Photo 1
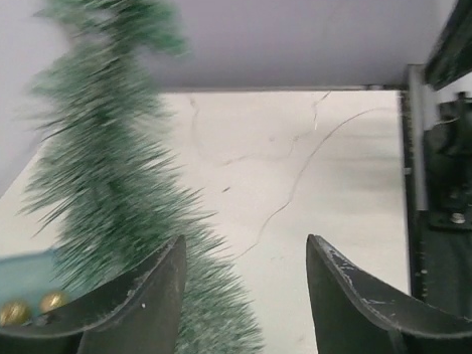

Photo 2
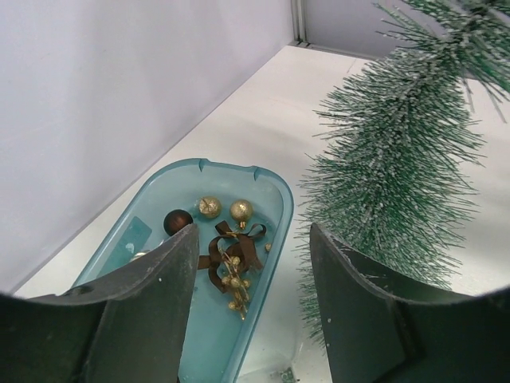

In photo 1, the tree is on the left.
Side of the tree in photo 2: right.
